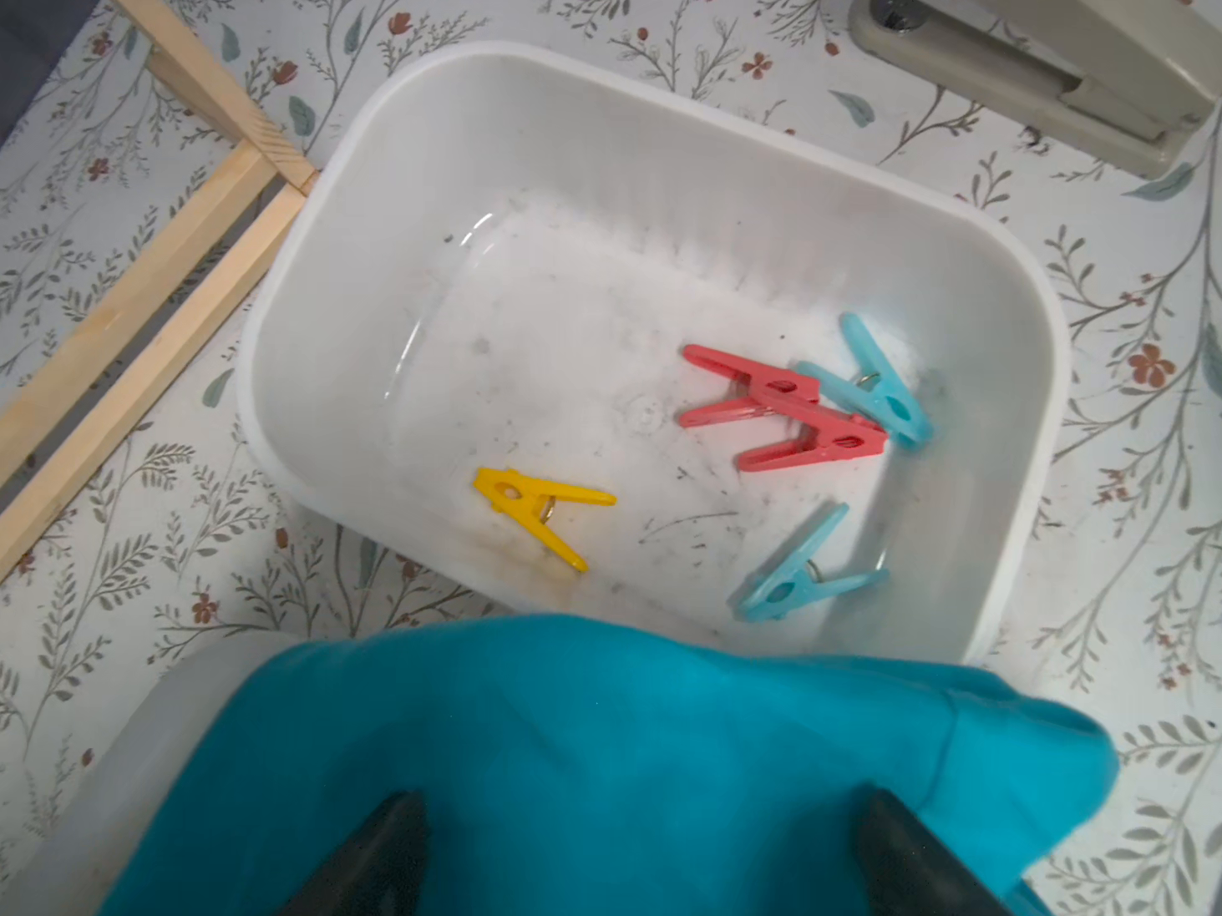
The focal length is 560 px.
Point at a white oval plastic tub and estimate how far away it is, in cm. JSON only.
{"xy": [550, 220], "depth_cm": 25.7}
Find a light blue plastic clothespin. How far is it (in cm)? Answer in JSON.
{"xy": [789, 586], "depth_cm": 21.5}
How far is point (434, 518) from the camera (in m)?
0.230
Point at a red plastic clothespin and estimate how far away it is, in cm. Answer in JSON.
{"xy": [778, 384], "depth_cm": 22.6}
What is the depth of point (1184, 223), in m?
0.229
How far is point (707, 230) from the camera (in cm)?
23.0
